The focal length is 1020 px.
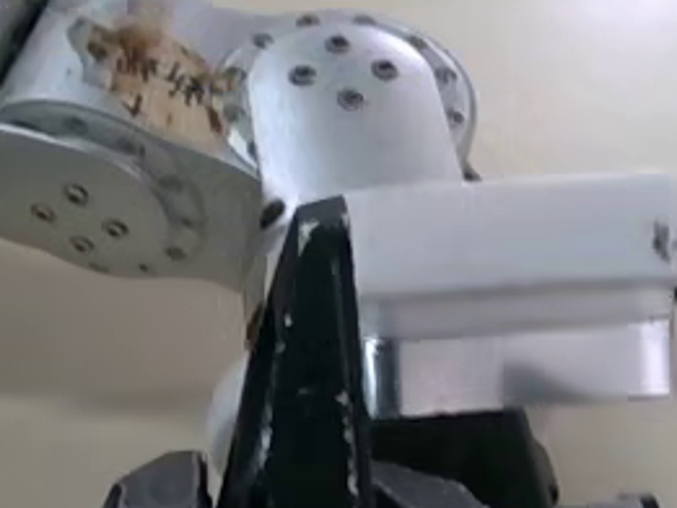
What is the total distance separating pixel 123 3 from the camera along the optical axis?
220 millimetres

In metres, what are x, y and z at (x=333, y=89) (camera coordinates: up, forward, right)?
(0.032, 0.205, -0.002)

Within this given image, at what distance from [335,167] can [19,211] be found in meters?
0.078

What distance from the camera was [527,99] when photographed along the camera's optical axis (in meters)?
0.369

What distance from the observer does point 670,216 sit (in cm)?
12.5

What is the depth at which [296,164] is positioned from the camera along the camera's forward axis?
0.197 metres

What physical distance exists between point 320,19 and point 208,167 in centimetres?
4.0

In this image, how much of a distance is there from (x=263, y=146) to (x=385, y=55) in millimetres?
31

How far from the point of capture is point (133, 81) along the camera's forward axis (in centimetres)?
21.2

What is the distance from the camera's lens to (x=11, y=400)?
0.250m

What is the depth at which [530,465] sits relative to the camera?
166 millimetres

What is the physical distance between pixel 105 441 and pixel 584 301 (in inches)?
5.96

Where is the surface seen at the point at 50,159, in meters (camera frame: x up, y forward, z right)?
(0.020, 0.212, -0.061)

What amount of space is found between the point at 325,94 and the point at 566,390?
0.099 metres

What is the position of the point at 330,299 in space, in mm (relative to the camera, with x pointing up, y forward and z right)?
(-4, 84, -1)

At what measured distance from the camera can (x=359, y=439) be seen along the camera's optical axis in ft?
0.258

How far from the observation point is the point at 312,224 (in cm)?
9.1

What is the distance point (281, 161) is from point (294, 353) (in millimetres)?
121
